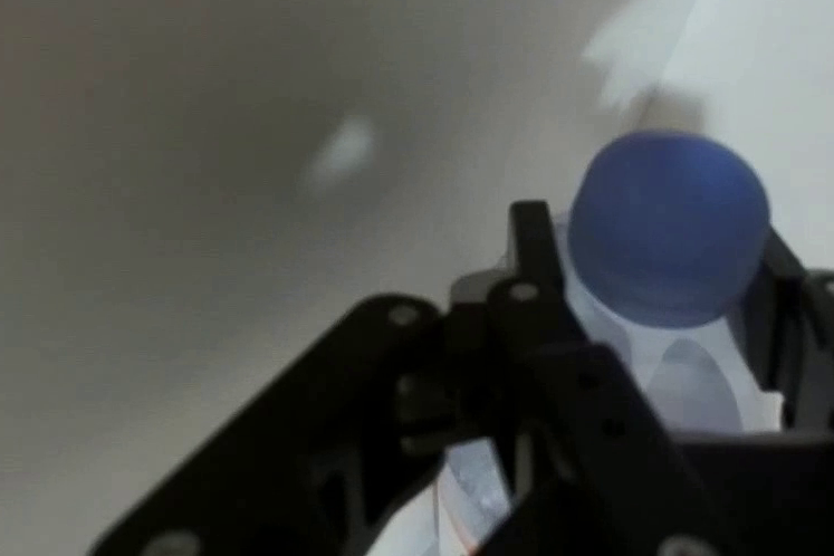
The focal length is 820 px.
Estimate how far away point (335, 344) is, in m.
0.11
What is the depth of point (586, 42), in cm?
21.3
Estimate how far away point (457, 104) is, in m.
0.16
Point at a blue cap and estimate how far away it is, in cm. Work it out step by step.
Location: (668, 226)
Edges: (631, 320), (705, 138)
Size in the image = √((705 - 631)² + (320 - 138)²) = 196 px
True size ≈ 3.7 cm
Distance = focal length · true size / size in the image = 820 · 3.7 / 196 = 15.5 cm
